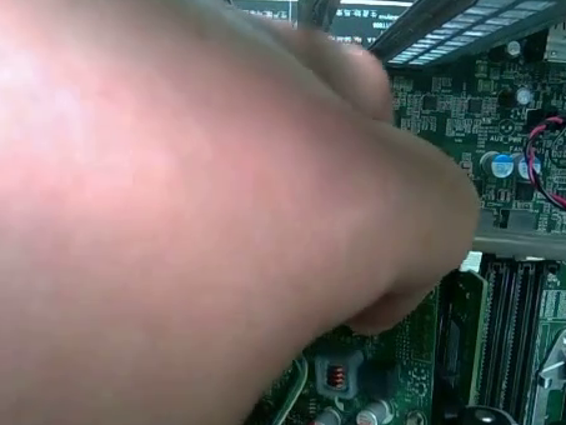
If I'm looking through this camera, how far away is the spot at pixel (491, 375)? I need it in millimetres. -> It's about 182 mm away.
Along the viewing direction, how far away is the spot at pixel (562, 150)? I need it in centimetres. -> It's about 16.8 cm away.
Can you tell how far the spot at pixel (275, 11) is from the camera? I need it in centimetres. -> Maybe 16.6 cm.
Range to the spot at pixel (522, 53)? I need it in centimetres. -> It's 15.7 cm away.
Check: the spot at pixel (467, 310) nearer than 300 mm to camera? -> Yes.
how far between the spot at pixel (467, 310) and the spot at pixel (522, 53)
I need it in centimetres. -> It comes to 8.7 cm.
